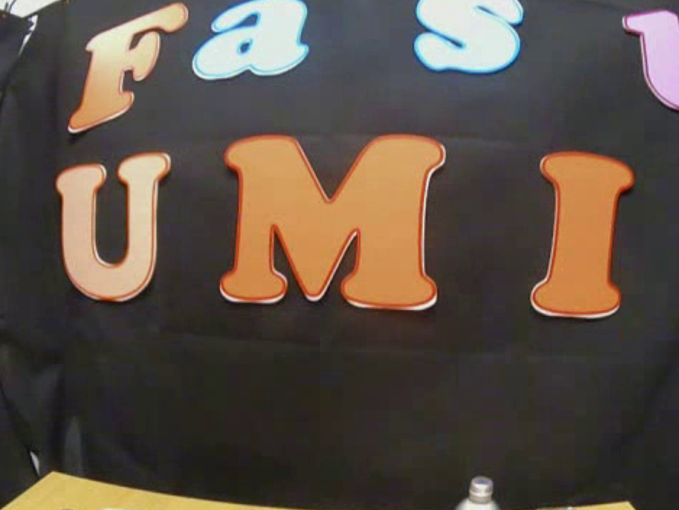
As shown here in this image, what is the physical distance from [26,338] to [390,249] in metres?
0.920

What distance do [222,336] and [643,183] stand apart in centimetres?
85.5

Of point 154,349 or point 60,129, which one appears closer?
point 154,349

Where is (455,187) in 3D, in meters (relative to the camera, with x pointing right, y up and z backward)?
(0.194, 0.138, -0.800)

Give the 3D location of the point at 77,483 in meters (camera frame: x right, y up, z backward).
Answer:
(-0.571, -0.483, -0.764)

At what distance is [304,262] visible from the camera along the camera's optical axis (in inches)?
33.09

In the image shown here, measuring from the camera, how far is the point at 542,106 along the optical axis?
2.573 feet

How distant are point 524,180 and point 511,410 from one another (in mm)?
473

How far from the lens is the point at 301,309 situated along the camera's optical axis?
841 millimetres

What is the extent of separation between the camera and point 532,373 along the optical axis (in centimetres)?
75.6

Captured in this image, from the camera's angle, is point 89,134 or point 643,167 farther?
point 89,134

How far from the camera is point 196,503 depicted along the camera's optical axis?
2.390 ft

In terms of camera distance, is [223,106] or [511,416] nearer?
[511,416]

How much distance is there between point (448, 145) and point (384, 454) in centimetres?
65.1

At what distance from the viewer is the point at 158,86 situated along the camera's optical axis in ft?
3.082

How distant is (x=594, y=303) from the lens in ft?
2.444

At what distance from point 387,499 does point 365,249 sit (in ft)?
1.773

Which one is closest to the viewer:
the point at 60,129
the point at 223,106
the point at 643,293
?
the point at 643,293

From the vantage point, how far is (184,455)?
892mm

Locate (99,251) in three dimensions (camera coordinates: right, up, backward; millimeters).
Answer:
(-526, 35, -950)

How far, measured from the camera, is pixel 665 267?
725 mm

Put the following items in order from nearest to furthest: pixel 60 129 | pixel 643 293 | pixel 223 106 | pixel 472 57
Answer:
1. pixel 643 293
2. pixel 472 57
3. pixel 223 106
4. pixel 60 129

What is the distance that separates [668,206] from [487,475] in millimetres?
684
